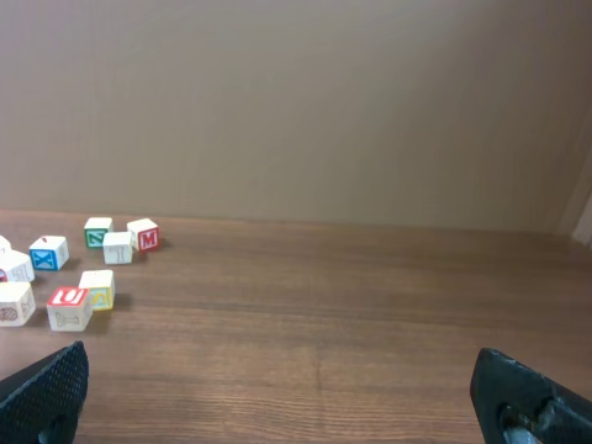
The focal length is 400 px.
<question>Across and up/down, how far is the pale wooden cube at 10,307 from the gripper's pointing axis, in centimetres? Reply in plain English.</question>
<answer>Shift 25.3 cm to the left and 15.6 cm down.</answer>
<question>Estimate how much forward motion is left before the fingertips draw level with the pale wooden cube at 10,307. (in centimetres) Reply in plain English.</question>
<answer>Estimated 22.9 cm.</answer>
